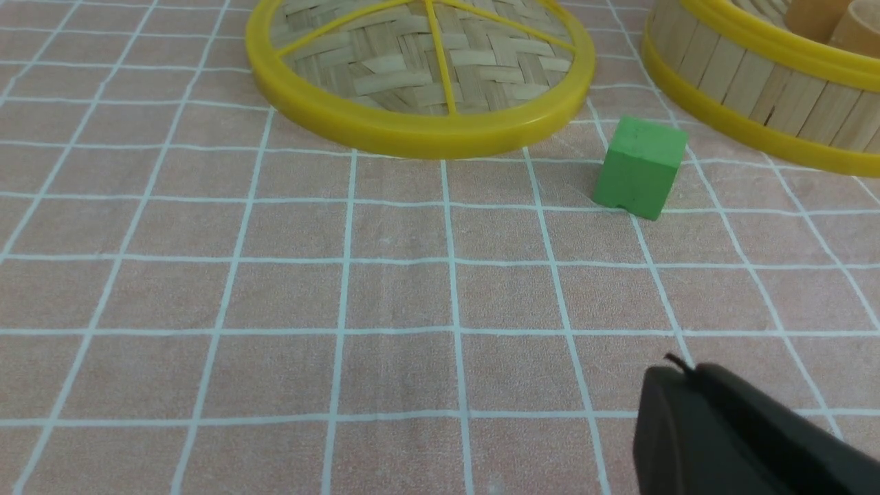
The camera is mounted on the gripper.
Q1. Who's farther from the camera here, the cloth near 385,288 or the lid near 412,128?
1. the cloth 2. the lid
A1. 2

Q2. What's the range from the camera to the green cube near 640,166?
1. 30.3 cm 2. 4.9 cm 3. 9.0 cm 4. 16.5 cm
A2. 1

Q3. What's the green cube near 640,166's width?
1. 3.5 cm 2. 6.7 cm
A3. 1

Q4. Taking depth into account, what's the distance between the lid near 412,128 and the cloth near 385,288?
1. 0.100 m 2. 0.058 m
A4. 1

